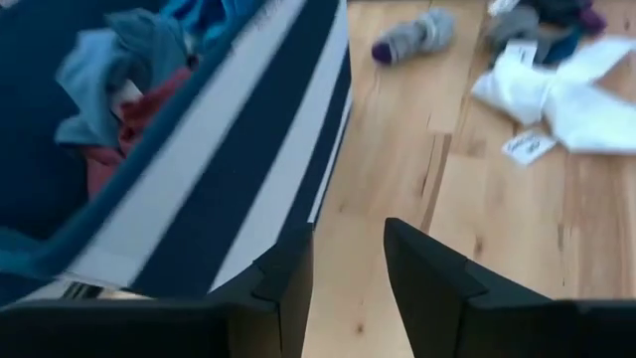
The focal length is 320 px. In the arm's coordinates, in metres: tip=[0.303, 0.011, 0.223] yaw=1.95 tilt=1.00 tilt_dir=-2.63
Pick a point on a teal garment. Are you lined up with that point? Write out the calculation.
Teal garment: pixel (133, 51)
Spot straight below the gripper: (382, 352)
Error right in the picture ~ -0.180 m
Error up in the picture ~ 0.204 m
Picture right, in the arm's axes = (cos(yaw), sin(yaw)) = (cos(1.95), sin(1.95)) = (-0.370, 0.929)
Picture up, in the arm's axes = (-sin(yaw), cos(yaw)) = (-0.929, -0.370)
Move = error right * picture right + error up * picture up = -0.180 * (-0.370, 0.929) + 0.204 * (-0.929, -0.370) = (-0.123, -0.243) m
Target = tip + move = (0.303, 0.011) + (-0.123, -0.243) = (0.180, -0.232) m
Distance to move = sqrt((-0.123)**2 + (-0.243)**2) = 0.272 m
Lined up (within 0.02 m)? 0.272 >= 0.02, so no
